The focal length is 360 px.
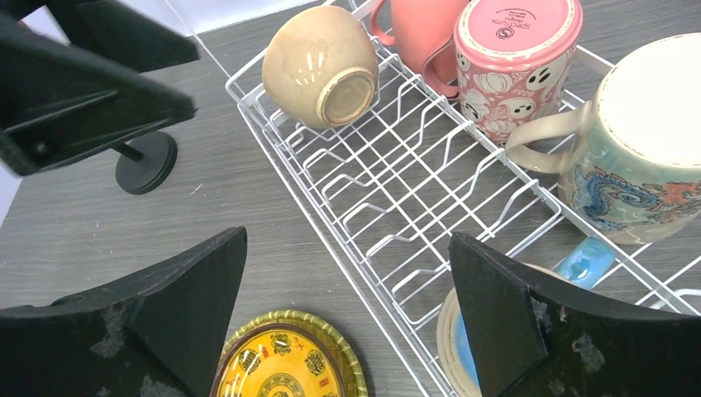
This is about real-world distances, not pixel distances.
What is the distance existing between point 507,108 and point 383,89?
7.77 inches

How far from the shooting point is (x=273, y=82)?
0.318 metres

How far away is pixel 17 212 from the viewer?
63.5cm

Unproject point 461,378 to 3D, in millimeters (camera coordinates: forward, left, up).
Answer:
(182, -56, -92)

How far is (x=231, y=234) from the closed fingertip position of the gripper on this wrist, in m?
0.045

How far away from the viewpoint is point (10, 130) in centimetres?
15.9

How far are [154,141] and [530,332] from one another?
0.606 metres

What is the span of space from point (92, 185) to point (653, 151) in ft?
2.364

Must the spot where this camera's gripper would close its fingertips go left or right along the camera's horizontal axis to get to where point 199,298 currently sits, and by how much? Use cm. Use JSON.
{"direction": "left", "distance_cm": 4.3}

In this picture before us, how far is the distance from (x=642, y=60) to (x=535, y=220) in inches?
7.19

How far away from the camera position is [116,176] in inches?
22.07

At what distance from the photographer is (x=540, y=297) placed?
0.264 ft

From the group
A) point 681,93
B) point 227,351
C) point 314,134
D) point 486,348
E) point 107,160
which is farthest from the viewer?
point 107,160

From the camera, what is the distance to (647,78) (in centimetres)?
18.1

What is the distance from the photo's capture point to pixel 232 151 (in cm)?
52.0

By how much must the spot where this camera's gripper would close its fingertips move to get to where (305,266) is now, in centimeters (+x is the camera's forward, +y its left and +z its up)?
(26.3, 5.1, -6.0)

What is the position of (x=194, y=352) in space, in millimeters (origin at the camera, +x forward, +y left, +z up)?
(104, 46, -45)

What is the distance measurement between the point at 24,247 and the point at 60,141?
58.2 cm

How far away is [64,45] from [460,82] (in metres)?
0.264

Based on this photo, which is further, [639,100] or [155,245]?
[155,245]

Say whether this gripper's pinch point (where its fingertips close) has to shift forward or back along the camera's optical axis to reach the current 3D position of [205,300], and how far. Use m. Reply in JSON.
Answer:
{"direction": "back", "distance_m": 0.038}

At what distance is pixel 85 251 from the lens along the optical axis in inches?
21.27

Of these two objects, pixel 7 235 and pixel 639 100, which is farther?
pixel 7 235

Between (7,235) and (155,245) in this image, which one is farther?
(7,235)

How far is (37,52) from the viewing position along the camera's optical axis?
15.5 cm

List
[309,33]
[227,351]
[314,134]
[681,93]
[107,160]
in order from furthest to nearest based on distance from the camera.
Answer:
[107,160], [314,134], [227,351], [309,33], [681,93]

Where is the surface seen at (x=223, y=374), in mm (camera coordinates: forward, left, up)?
(361, 131, -178)
